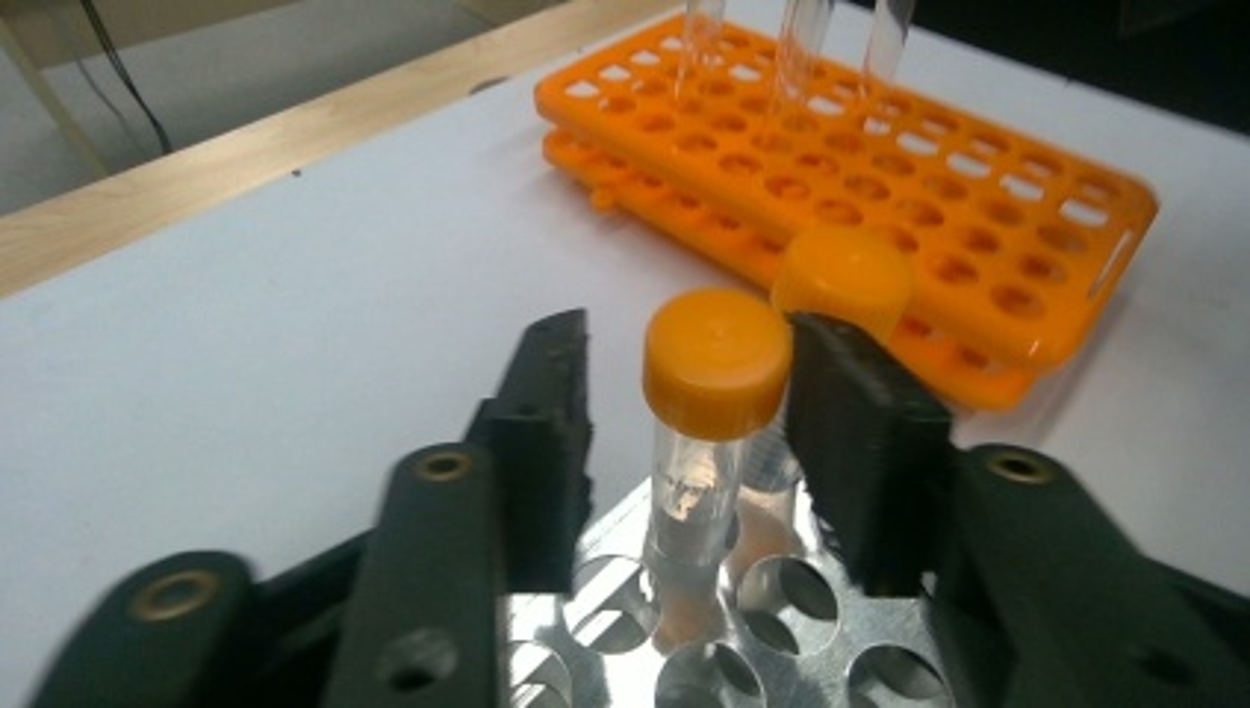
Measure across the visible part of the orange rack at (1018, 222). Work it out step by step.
Real span: about 23.7 cm
Edges: (539, 92), (1099, 310)
Apparent span = sqrt((1099 - 539)^2 + (310 - 92)^2) = 601 px
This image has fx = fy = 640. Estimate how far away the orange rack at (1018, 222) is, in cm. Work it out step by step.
Depth = focal length * real span / apparent span = 640 * 23.7 / 601 = 25.2 cm
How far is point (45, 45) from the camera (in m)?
1.089
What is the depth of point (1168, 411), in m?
0.239
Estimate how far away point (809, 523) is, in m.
0.131
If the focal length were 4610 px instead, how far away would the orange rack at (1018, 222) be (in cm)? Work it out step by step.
Depth = focal length * real span / apparent span = 4610 * 23.7 / 601 = 181.8 cm
